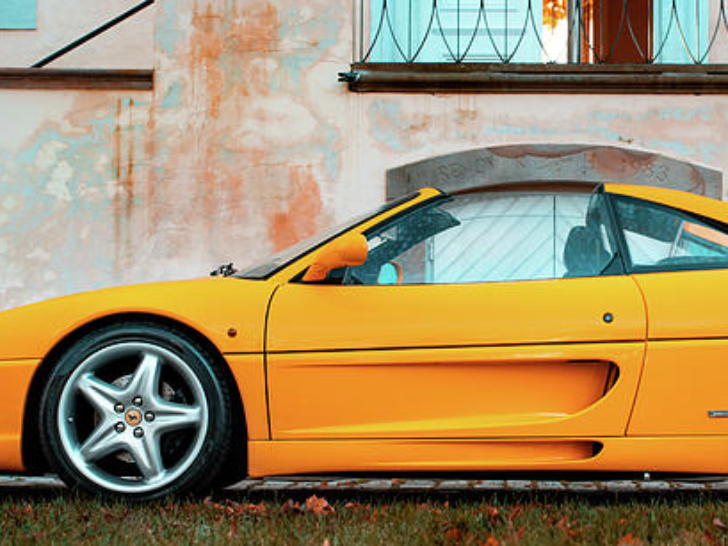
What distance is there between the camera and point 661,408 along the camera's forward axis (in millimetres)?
4971

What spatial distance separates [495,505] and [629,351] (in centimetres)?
84

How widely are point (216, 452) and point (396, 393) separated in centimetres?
71

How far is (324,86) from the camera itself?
27.2 feet

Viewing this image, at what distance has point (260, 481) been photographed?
6823mm

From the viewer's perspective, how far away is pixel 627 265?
17.2ft

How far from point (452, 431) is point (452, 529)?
3.80 feet

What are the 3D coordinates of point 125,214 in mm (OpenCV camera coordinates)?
(-1445, -356, 8332)

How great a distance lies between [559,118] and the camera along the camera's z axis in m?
8.22

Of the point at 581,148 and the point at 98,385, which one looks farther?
the point at 581,148

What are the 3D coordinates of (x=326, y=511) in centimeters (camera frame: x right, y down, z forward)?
(-13, 82, 457)

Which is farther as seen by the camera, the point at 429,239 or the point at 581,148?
the point at 581,148

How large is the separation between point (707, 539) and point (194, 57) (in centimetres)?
560

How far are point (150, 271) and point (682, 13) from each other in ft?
16.1

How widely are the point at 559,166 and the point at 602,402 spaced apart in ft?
11.4

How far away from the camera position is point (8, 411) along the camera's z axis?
5.31 metres

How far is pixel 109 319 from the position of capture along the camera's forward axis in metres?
5.34

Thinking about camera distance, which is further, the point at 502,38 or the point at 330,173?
the point at 502,38

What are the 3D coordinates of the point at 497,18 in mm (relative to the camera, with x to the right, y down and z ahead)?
(1076, -2045, 10669)

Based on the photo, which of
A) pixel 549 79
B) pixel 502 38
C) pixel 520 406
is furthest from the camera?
pixel 502 38

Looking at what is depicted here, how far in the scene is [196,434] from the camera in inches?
202

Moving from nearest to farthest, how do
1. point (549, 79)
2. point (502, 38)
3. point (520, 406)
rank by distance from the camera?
point (520, 406), point (549, 79), point (502, 38)

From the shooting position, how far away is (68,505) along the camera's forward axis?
484 cm
